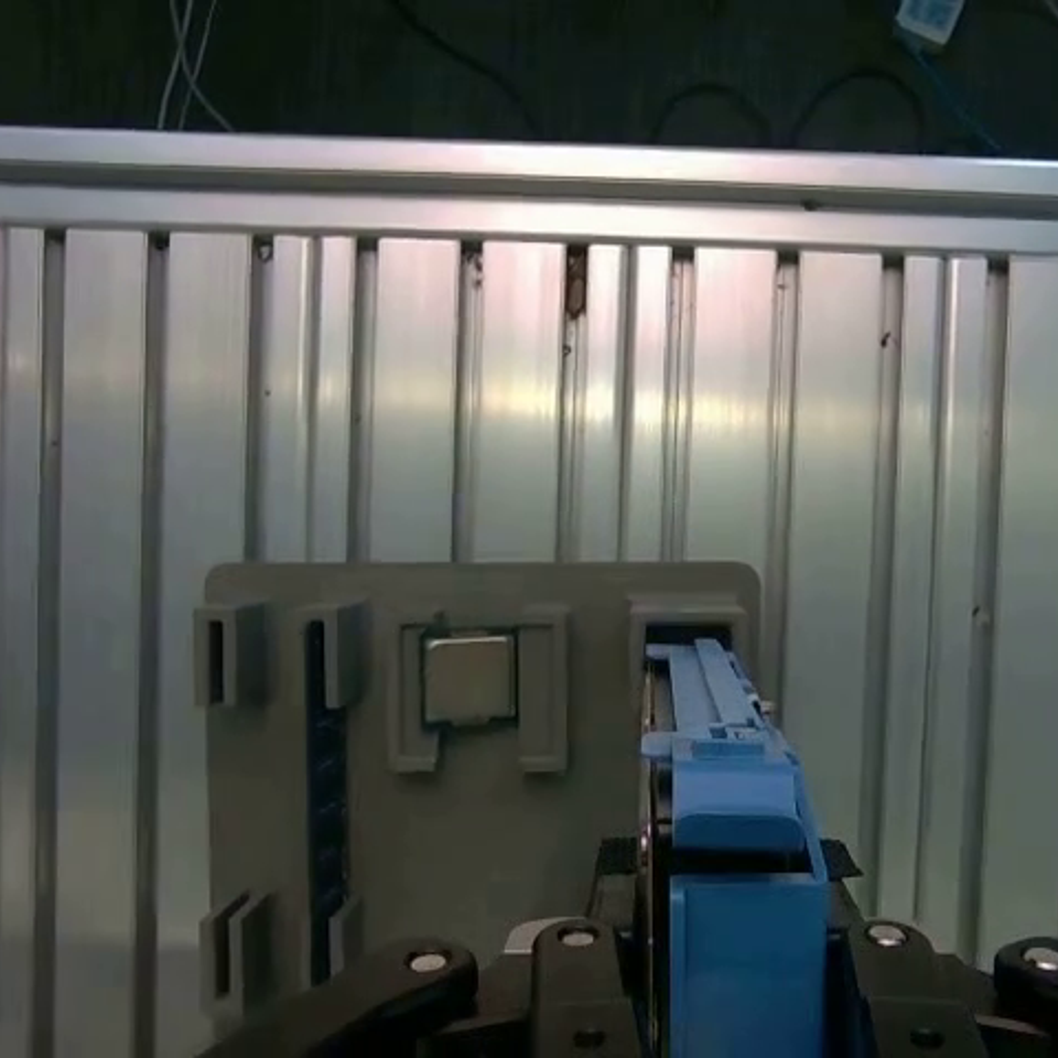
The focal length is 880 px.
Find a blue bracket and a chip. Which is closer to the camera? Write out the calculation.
Blue bracket: at (730, 829), depth ≈ 12.0 cm
Chip: at (470, 682), depth ≈ 31.6 cm
Compare the depths: 12.0 < 31.6
Closer: blue bracket
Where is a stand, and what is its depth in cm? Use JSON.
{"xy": [267, 838], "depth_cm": 32.6}
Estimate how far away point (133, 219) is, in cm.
32.9
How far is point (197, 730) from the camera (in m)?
0.33
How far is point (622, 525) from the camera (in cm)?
33.2
